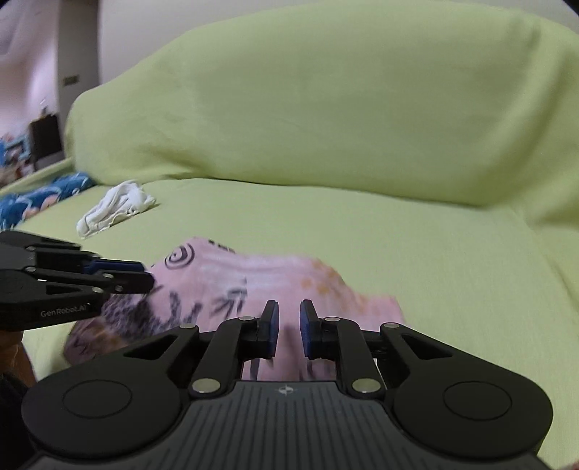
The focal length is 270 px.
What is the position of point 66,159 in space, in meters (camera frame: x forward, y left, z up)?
(1.004, 1.143, 0.447)

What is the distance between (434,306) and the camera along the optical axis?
9.14 inches

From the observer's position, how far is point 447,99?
0.355 metres

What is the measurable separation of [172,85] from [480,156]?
753 mm

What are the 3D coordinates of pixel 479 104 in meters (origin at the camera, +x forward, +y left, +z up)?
(0.330, -0.338, 0.245)

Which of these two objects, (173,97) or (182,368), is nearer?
(182,368)

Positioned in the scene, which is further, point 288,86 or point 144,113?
point 144,113

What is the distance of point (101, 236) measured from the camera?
447mm

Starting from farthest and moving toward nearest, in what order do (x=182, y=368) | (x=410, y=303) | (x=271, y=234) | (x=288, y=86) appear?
1. (x=288, y=86)
2. (x=271, y=234)
3. (x=410, y=303)
4. (x=182, y=368)

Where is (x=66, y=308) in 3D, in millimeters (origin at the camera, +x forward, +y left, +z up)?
(140, 155, -45)

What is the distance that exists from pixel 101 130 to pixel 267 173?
0.748 meters

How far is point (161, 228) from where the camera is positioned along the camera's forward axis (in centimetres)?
44.4

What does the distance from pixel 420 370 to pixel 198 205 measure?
0.513 metres

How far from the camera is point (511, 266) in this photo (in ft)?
0.892

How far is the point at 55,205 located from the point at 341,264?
1.094 m

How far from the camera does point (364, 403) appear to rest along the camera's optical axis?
50 millimetres

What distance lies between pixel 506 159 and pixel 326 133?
353 millimetres

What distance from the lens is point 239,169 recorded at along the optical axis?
0.611m

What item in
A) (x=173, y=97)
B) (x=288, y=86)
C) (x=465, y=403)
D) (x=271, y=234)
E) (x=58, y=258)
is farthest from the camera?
(x=173, y=97)

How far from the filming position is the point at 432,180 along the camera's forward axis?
0.432 meters

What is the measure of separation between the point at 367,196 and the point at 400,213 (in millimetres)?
89

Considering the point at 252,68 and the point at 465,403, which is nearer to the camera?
the point at 465,403

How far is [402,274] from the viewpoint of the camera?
281 millimetres
